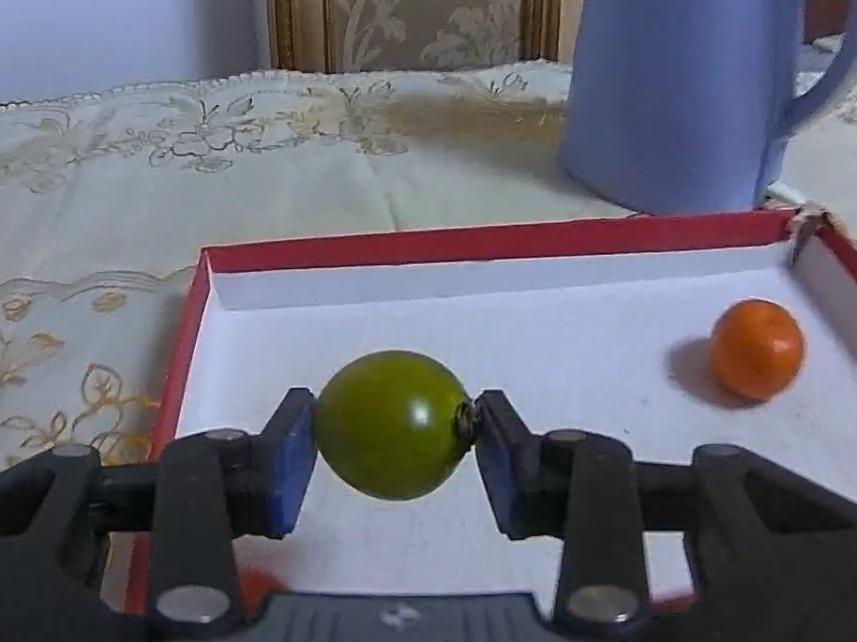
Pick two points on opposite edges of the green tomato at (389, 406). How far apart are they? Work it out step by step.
Real size ~ 3.1 cm
Endpoints: (386, 350), (396, 499)
Size in pixels = sqrt((396 - 386)**2 + (499 - 350)**2) = 149 px
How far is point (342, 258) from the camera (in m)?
0.319
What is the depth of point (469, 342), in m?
0.303
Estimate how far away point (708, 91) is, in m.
0.365
